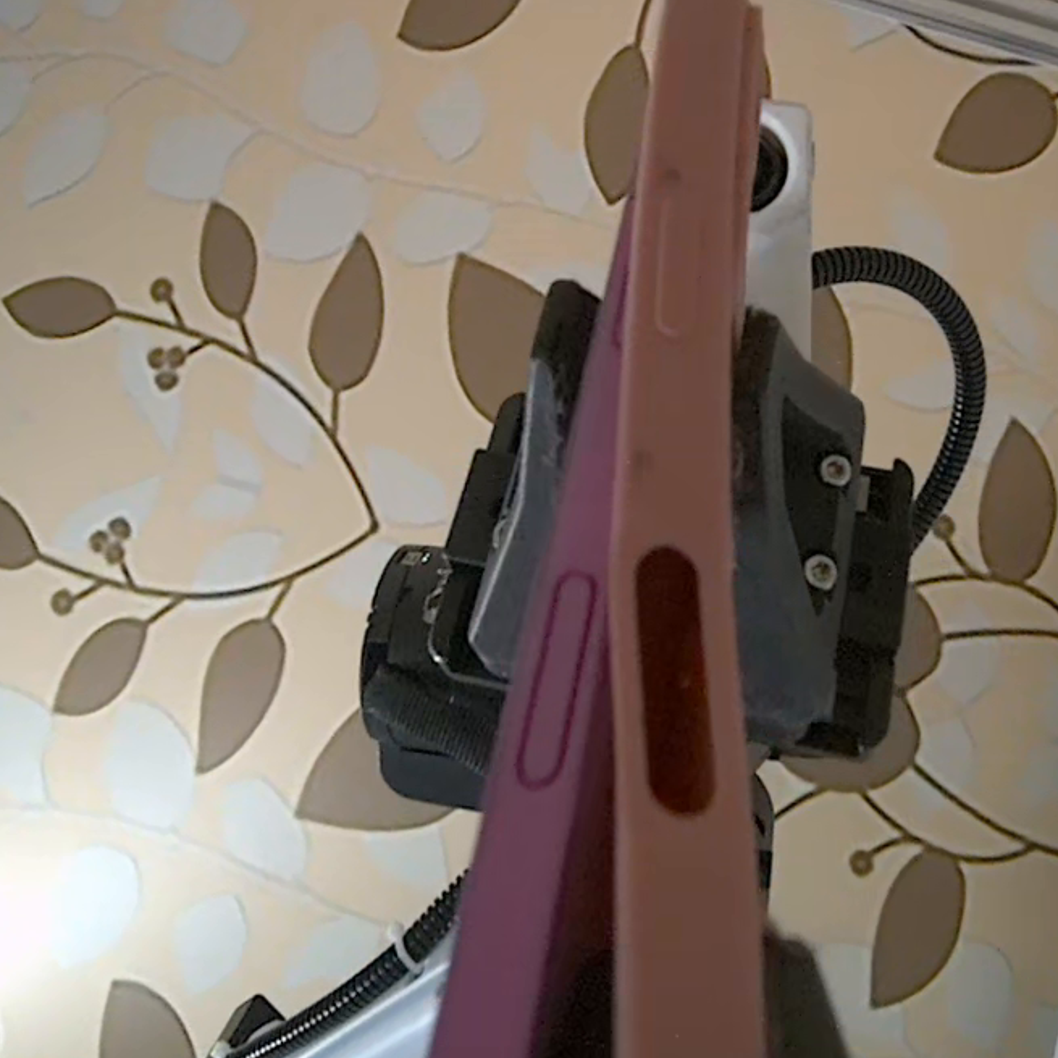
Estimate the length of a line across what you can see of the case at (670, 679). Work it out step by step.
Physical size ≈ 1.0 cm
Edge pixels: (613, 680), (739, 679)
Apparent size = √((739 - 613)² + (680 - 679)²) = 126 px
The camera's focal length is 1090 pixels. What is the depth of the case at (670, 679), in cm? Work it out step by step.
Depth = focal length · physical size / apparent size = 1090 · 1.0 / 126 = 8.7 cm
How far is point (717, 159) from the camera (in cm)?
12.2
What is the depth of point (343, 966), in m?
0.774
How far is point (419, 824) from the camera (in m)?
0.780
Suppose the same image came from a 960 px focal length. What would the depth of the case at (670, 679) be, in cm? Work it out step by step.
Depth = focal length · physical size / apparent size = 960 · 1.0 / 126 = 7.6 cm
